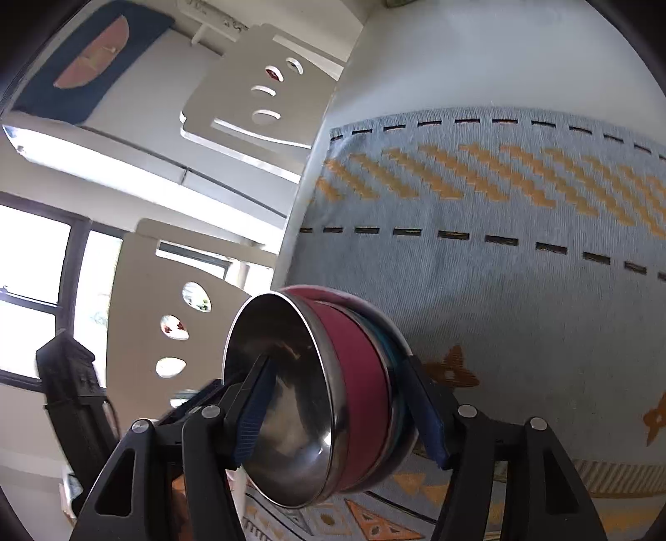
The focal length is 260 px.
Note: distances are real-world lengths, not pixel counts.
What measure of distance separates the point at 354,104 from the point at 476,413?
0.36 m

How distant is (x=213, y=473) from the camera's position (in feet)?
0.16

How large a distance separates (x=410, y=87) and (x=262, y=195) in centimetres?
75.5

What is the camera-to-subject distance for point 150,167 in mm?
542

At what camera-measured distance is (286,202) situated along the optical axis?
965mm

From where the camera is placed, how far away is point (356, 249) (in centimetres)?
22.8

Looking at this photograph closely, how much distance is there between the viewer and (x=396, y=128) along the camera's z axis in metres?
0.23

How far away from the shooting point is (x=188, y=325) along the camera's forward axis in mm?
347

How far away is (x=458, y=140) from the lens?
18.3 centimetres

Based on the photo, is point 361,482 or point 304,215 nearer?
point 361,482

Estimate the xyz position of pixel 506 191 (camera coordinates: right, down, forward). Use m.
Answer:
(0.132, -0.080, 0.154)

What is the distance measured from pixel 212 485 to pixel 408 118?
1.018 feet

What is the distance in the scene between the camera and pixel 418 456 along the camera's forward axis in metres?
0.16

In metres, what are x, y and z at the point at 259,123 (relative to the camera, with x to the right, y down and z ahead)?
(-0.135, -0.306, 0.367)

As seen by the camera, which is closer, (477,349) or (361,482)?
(361,482)

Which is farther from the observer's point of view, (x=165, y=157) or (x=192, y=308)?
(x=165, y=157)

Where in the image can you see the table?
[479, 54]

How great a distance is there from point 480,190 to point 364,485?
219mm
